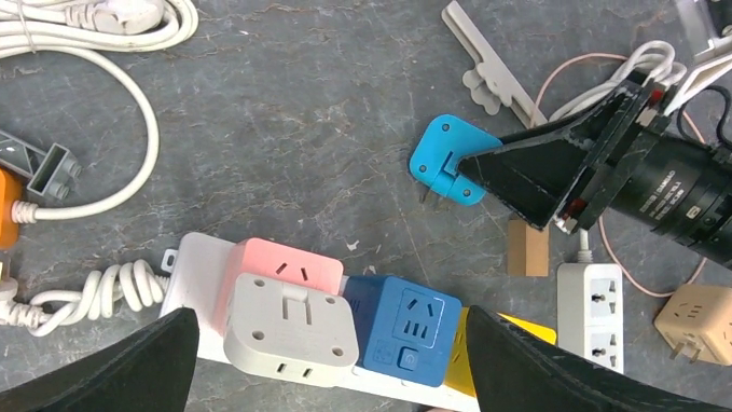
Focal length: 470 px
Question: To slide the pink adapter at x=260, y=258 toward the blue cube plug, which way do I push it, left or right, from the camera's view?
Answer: Right.

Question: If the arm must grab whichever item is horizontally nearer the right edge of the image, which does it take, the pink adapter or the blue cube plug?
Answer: The blue cube plug.

